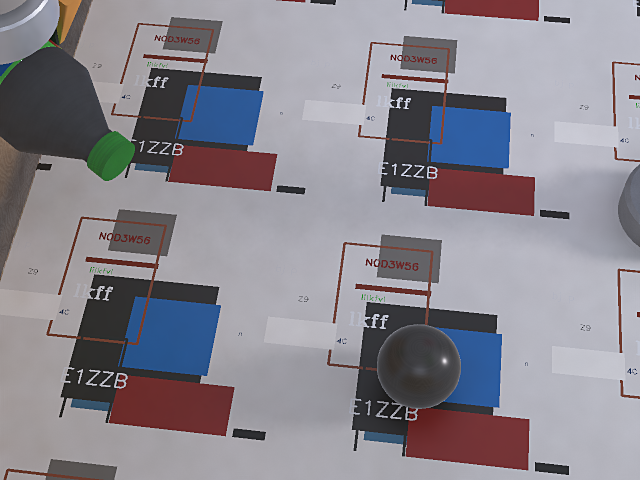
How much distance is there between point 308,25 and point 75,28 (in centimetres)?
26.0

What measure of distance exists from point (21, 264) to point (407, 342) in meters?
0.357

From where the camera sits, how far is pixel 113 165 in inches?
26.71

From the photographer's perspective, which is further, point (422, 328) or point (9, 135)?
point (422, 328)

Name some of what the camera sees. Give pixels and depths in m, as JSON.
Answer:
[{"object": "ball", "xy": [418, 366], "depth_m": 0.814}]

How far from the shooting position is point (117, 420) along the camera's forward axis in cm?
86.2

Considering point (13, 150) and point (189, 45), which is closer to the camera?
point (13, 150)

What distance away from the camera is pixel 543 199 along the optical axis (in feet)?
3.183

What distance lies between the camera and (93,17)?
1.101 meters

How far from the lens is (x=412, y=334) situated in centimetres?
82.8

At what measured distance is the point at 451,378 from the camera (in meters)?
0.824

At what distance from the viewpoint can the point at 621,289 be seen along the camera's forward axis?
3.014ft

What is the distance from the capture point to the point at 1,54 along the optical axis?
0.622 m

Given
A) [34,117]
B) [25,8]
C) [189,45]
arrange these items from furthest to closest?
1. [189,45]
2. [34,117]
3. [25,8]

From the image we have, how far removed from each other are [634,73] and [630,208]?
18.8 centimetres

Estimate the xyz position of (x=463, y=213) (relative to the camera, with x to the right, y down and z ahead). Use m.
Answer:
(0.130, -0.024, 0.964)

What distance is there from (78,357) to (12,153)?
9.05 inches

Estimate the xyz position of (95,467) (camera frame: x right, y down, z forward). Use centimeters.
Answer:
(-17.7, 18.0, 84.1)
